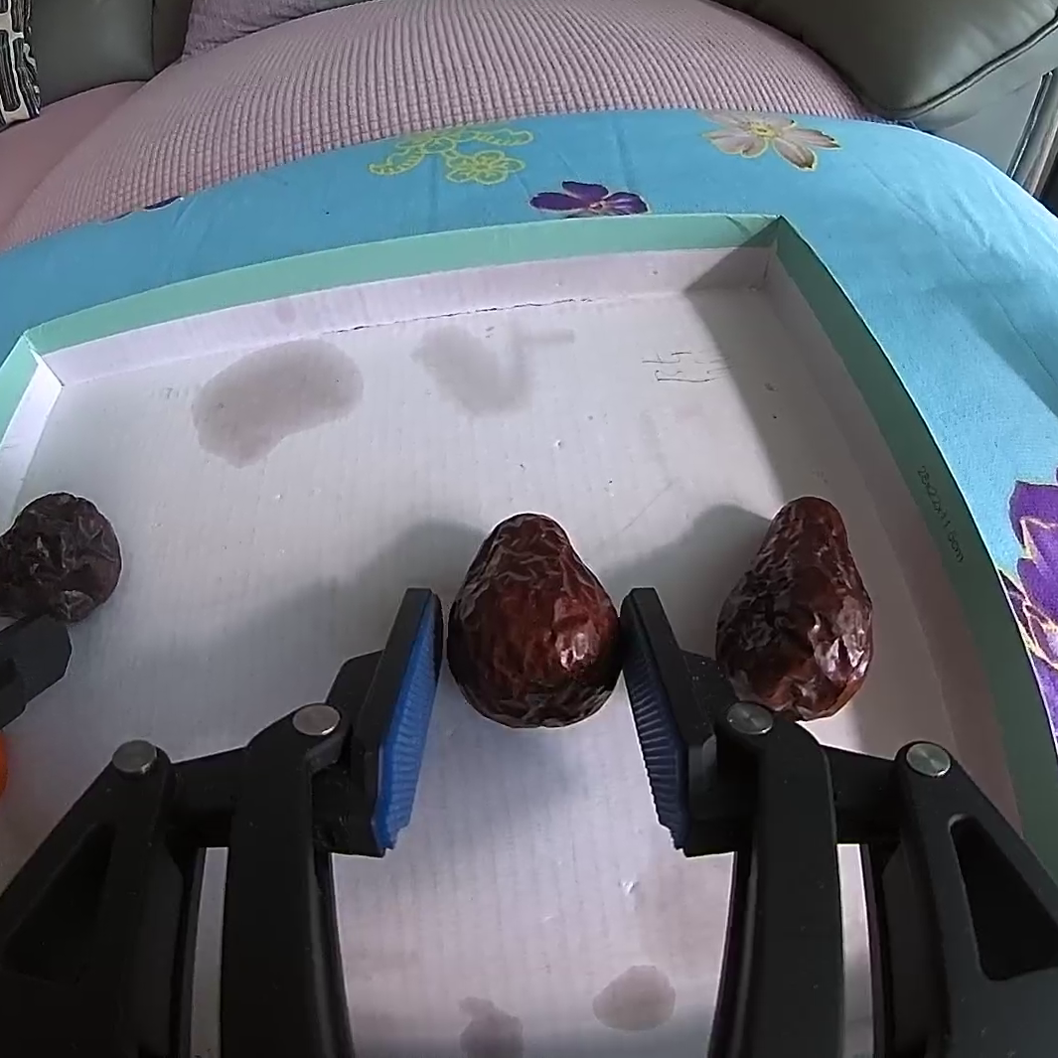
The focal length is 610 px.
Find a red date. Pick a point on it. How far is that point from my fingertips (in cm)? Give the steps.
Where the fingertips would meet: pixel (530, 617), depth ~ 12.9 cm
Red date: pixel (534, 634), depth ~ 10.3 cm
Forward = object depth - fingertip depth = 10.3 - 12.9 = -2.6 cm
Right of the fingertips ~ 0.1 cm
Down from the fingertips ~ -0.5 cm
Distance = sqrt(forward**2 + right**2 + down**2) = sqrt((-2.6)**2 + 0.1**2 + (-0.5)**2) = 2.6 cm
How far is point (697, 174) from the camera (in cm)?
25.5
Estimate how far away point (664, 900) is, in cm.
9.6
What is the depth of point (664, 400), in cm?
17.3
